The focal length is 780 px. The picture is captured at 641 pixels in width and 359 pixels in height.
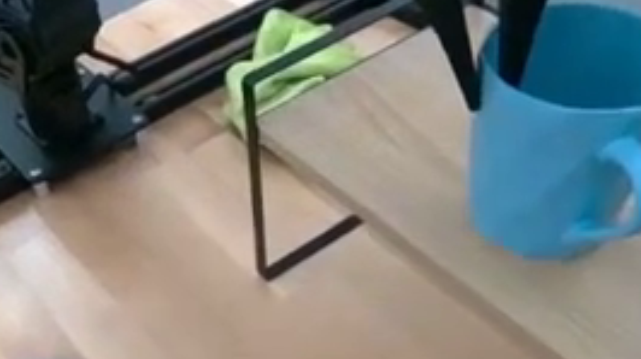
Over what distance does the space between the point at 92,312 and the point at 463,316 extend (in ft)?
0.896

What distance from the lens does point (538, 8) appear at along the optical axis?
0.364m

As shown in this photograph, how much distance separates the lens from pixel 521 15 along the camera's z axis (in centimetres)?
36.6

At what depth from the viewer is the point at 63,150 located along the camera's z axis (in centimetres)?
68.4

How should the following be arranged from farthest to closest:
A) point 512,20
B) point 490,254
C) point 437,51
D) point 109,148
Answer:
point 109,148 > point 437,51 > point 490,254 > point 512,20

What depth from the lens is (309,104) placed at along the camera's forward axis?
51.4 cm

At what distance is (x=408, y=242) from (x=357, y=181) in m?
0.053

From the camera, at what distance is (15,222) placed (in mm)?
647

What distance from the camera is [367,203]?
44.5 cm

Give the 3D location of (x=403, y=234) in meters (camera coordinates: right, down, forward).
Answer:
(0.042, 0.030, 0.426)

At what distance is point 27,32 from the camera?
1.931ft

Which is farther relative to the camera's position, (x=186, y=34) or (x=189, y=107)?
(x=186, y=34)

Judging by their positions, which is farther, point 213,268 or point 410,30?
point 410,30

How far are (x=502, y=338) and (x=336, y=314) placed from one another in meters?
0.114

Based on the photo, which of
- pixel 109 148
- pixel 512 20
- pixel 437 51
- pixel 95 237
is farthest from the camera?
pixel 109 148

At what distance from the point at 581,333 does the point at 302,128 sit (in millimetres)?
205

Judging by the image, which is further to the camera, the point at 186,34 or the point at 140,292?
the point at 186,34

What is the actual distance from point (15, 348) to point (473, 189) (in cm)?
34.7

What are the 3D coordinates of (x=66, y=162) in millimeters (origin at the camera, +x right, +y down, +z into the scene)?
(-228, -17, 679)

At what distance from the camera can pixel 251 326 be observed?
22.13 inches

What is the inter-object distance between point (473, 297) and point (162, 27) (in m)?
0.579

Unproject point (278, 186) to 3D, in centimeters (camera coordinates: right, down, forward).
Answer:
(-3.8, 0.7, 67.6)

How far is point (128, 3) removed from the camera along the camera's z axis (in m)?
2.738
